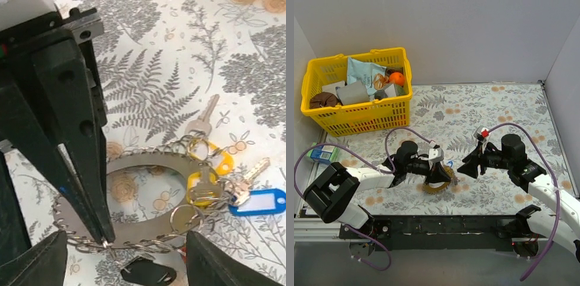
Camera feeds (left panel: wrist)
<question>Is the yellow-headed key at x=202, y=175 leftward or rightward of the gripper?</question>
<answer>right</answer>
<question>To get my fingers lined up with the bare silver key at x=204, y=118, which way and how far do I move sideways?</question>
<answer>7.4 cm right</answer>
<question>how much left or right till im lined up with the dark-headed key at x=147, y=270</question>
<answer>1.7 cm right</answer>
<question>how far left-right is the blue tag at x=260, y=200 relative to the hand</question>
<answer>11.2 cm right</answer>
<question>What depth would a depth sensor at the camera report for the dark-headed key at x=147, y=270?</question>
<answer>27.4 cm</answer>
